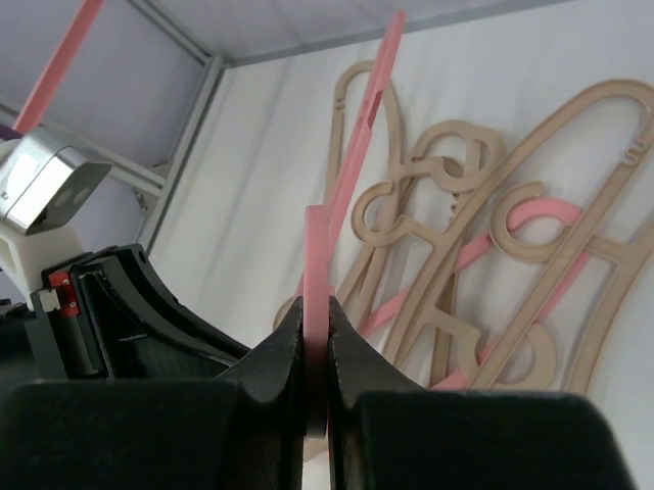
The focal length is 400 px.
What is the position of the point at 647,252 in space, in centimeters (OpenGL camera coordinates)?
(25.7, -0.3, -31.7)

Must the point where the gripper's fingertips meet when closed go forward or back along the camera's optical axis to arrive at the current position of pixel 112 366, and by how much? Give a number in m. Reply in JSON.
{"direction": "forward", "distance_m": 0.029}

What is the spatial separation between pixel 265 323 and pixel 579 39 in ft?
1.596

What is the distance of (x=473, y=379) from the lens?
34.3 centimetres

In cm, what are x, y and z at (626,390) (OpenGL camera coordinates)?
(23.0, -10.9, -30.4)

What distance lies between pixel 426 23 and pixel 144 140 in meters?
0.550

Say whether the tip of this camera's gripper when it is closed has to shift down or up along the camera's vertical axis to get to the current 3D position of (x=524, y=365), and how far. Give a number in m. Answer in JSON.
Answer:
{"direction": "down", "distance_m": 0.082}

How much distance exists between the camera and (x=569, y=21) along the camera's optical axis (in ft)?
1.415

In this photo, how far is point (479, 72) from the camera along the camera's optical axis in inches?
18.60

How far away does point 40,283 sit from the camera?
0.174m

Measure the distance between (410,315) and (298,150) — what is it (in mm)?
327

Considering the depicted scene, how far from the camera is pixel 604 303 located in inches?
12.55

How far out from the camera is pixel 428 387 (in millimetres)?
382

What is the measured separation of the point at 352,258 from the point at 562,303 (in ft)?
0.744

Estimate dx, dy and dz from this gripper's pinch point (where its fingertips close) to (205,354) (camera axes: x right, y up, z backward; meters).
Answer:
(-0.056, -0.032, -0.047)

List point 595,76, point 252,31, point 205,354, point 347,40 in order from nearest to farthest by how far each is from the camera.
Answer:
1. point 205,354
2. point 595,76
3. point 347,40
4. point 252,31

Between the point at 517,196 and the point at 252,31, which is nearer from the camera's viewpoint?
the point at 517,196

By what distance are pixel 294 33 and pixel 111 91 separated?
1.133 feet

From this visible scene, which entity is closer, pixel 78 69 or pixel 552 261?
pixel 552 261

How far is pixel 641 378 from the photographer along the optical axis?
301 mm

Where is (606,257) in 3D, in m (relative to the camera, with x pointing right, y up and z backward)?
(0.232, -0.008, -0.328)

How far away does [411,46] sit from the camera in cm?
54.9

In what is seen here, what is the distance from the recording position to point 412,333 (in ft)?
1.288

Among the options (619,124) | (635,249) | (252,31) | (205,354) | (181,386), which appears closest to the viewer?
(181,386)

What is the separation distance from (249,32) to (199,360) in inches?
27.57

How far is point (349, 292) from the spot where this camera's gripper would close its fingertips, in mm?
308

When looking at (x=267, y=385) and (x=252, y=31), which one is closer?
(x=267, y=385)
